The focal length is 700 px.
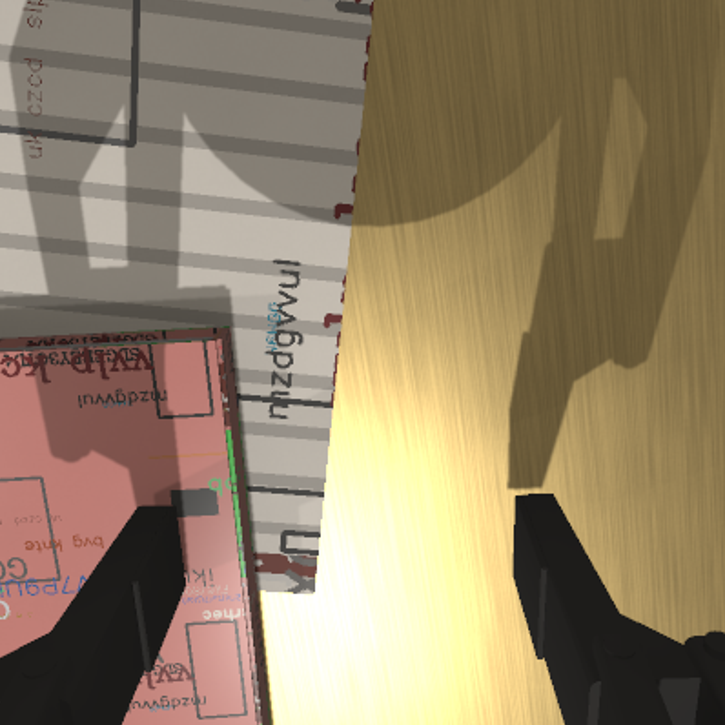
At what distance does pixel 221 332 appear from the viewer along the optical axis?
0.151 metres

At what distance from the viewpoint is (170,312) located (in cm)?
15.5

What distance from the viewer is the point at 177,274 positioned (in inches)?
6.00

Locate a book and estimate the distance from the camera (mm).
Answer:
(39, 516), 156 mm

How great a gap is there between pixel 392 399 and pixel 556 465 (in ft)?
0.142

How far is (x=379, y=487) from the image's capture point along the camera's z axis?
0.553 ft

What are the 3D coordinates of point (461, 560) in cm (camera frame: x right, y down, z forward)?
(2.5, 4.9, 17.5)

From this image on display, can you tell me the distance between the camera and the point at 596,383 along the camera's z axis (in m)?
0.161

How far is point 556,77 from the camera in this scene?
0.141 m

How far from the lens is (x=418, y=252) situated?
152 millimetres

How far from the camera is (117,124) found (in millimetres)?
143

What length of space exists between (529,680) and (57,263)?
15.5 centimetres

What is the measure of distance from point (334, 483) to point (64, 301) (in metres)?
0.073

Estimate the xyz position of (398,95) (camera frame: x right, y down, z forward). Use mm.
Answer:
(7, -56, 142)

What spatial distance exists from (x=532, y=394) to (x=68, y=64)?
0.122 metres
